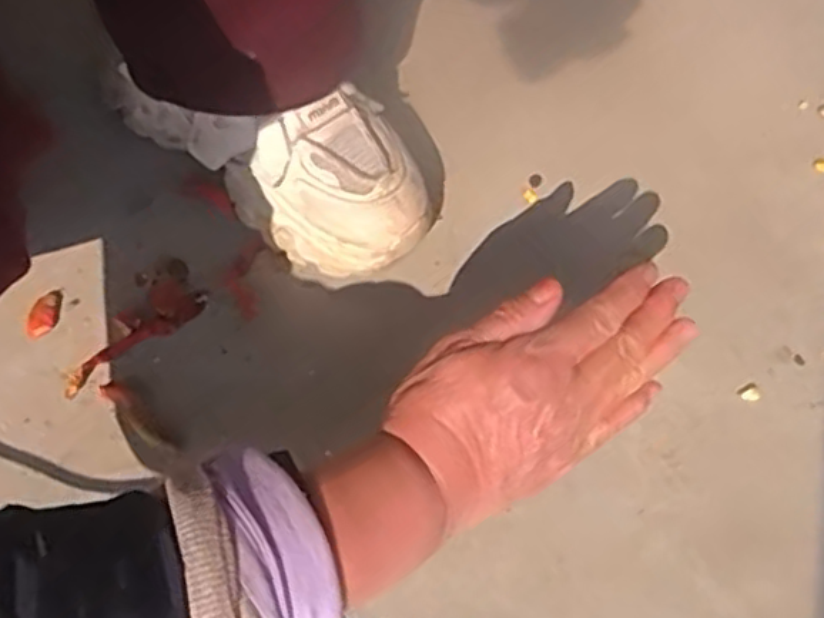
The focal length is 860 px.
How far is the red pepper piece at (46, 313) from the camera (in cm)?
52.4
